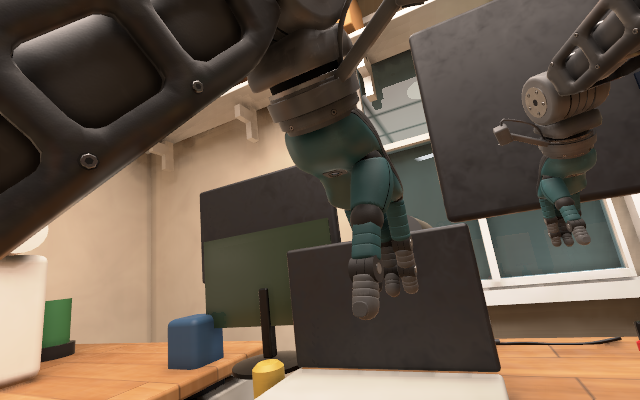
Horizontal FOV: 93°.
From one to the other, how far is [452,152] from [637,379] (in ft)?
1.723

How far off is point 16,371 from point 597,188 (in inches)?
60.76

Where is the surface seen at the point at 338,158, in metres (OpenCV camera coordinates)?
(0.013, -0.029, 0.211)

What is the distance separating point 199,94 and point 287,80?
0.075 meters

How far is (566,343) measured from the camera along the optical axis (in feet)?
2.444

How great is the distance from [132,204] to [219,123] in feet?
3.147

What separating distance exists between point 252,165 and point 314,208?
136.3 centimetres

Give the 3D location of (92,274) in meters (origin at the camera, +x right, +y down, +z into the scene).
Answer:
(-1.503, 0.492, 2.001)

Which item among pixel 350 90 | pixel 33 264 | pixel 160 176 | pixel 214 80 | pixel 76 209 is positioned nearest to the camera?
pixel 214 80

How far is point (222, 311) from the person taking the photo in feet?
2.932

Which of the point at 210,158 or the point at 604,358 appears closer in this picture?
the point at 604,358

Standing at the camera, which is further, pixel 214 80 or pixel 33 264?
pixel 33 264

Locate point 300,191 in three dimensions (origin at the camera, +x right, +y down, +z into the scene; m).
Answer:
(-0.054, -0.024, 0.841)

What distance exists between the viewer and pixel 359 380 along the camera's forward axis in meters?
0.583

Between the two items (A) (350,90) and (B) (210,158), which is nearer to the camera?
(A) (350,90)

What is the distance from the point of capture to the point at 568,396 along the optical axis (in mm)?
500

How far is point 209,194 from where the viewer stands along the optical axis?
3.254 feet

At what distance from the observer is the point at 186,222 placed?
7.460 feet

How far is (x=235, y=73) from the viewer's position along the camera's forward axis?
0.140 m

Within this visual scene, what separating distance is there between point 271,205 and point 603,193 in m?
0.750

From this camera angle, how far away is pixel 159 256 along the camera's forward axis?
7.705 ft

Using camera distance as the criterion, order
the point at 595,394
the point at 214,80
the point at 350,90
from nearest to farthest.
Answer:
the point at 214,80, the point at 350,90, the point at 595,394

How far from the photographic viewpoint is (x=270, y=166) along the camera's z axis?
2006mm
